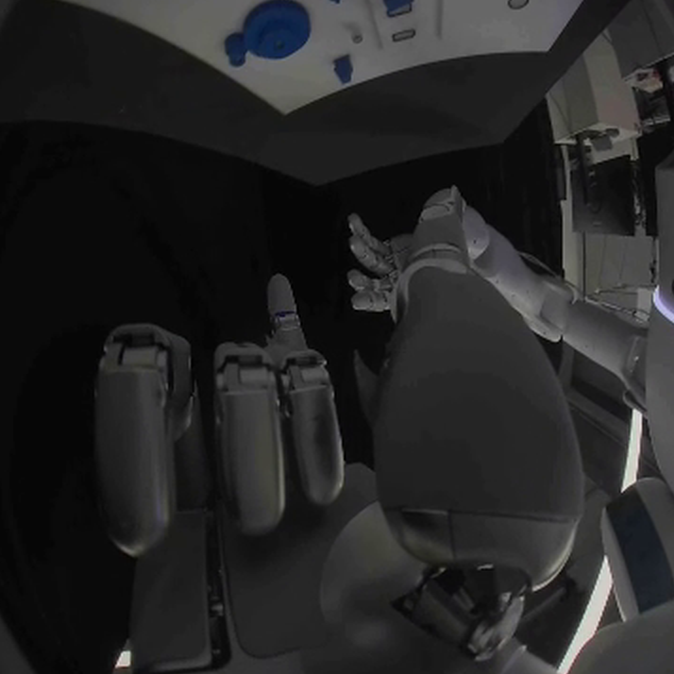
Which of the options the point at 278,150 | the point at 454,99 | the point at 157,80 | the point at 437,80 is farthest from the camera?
the point at 278,150

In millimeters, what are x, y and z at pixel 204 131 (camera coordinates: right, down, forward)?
(-201, -243, 300)

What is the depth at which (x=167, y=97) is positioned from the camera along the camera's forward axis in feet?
0.654

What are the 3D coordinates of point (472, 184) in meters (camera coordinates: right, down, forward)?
(0.735, -0.660, 1.149)

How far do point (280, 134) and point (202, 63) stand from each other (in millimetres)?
221

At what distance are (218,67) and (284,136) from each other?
0.222m

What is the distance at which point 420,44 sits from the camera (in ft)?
0.646

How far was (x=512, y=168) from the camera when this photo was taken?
1057mm

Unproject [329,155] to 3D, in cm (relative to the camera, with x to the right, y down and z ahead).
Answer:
(-2.0, -34.0, 53.3)

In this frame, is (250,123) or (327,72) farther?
(250,123)

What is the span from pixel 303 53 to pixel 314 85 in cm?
6.5

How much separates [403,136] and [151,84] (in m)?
0.490

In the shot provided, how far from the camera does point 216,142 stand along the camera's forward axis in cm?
34.4

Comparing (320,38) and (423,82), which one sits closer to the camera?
(320,38)

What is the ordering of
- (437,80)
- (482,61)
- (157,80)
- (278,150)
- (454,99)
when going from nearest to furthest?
(157,80) < (482,61) < (437,80) < (454,99) < (278,150)

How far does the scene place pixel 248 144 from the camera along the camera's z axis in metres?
0.385

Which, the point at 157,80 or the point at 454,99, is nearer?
the point at 157,80

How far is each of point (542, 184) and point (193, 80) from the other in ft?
5.173

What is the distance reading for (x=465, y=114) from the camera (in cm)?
38.2

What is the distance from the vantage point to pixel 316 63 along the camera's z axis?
0.223m

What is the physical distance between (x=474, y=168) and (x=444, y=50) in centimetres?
120.6

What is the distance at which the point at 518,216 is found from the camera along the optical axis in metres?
1.090

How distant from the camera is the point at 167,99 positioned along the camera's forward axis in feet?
0.664
